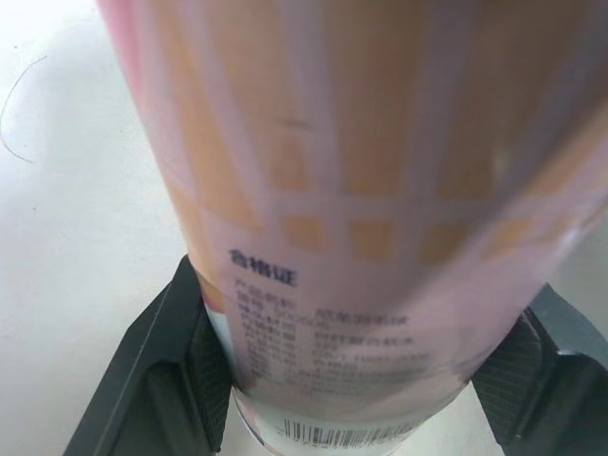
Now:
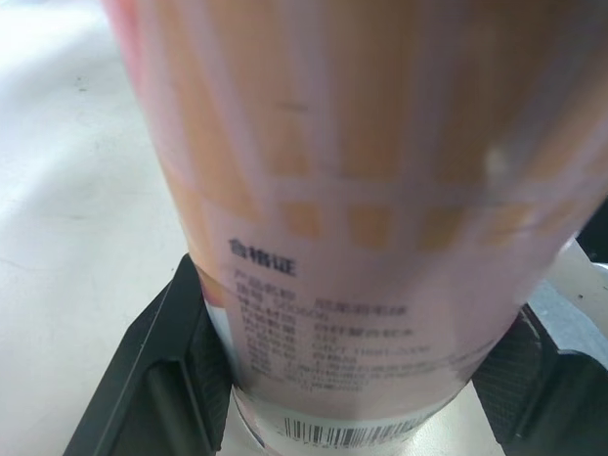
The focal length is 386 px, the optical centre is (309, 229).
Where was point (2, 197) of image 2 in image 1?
out of view
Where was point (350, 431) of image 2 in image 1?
moved
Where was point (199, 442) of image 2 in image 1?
on the gripper
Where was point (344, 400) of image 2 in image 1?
moved
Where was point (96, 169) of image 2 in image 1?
out of view
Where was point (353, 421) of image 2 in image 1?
moved
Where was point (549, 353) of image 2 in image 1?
on the gripper
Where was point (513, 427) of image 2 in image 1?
on the gripper
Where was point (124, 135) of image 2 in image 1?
out of view
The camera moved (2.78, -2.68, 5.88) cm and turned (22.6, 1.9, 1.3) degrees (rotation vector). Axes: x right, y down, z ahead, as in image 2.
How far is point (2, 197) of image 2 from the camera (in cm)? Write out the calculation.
In image 1: out of view, so can't triangulate
Depth ≈ 15.5 cm
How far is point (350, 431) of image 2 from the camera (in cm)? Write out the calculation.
In image 1: it moved, so can't triangulate
Depth ≈ 6.4 cm
